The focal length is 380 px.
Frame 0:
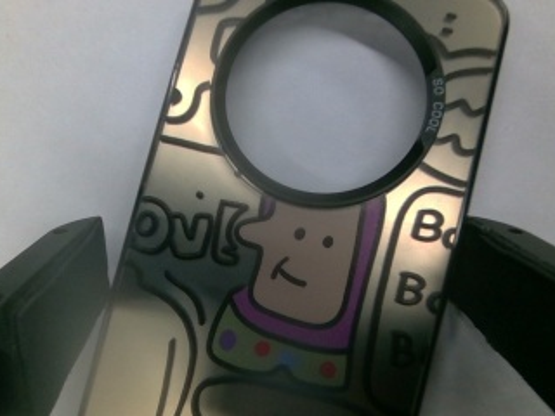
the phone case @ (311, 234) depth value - 4 inches
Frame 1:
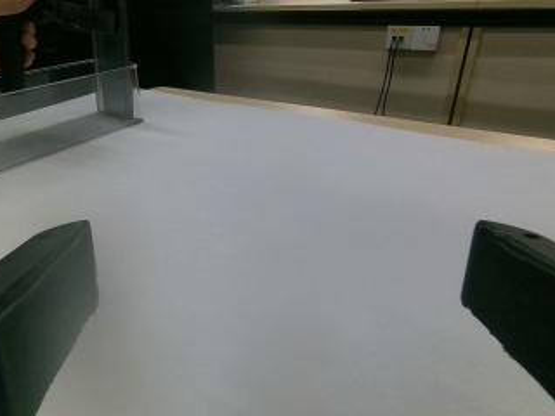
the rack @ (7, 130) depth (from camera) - 14 inches
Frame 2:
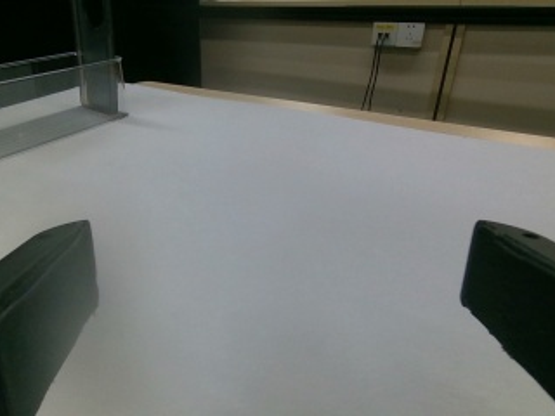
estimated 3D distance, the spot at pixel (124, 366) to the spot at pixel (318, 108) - 19 inches
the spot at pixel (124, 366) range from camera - 7 inches
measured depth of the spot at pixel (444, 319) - 8 inches
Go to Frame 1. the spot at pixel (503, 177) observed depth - 13 inches
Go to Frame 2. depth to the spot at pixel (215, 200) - 12 inches
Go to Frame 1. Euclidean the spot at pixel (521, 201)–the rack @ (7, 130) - 18 inches
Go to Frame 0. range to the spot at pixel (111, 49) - 4 inches
